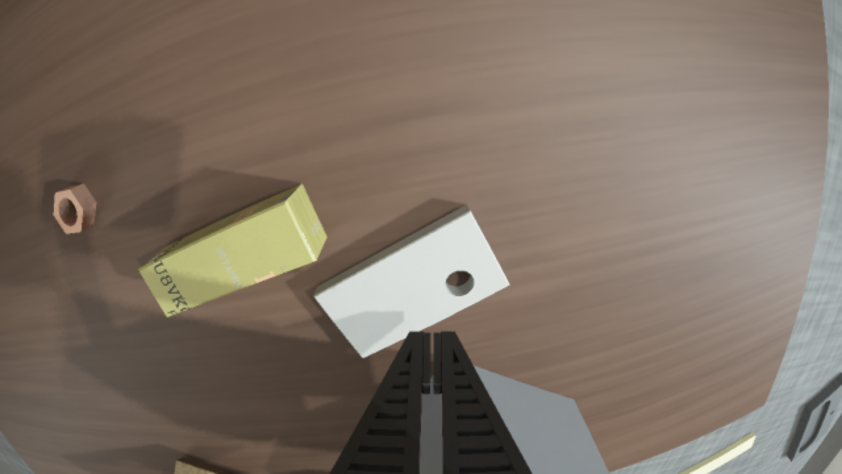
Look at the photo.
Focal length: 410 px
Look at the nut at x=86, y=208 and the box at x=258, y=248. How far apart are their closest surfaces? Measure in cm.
4.1
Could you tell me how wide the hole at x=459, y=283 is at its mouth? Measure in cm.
1.1
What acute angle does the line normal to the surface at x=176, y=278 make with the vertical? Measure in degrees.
0
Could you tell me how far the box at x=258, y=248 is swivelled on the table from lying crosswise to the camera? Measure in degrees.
20
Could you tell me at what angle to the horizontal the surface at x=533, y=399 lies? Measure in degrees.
90
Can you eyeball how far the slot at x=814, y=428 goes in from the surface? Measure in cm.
0.6
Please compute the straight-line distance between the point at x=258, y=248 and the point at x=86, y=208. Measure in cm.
9.1
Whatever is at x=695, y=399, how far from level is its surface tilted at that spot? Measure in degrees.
0
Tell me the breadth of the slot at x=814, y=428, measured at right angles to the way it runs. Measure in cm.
3.0
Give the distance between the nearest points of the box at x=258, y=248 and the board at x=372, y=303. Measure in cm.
1.6
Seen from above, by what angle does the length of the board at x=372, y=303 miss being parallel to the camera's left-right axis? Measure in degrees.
30
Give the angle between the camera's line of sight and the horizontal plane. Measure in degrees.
69
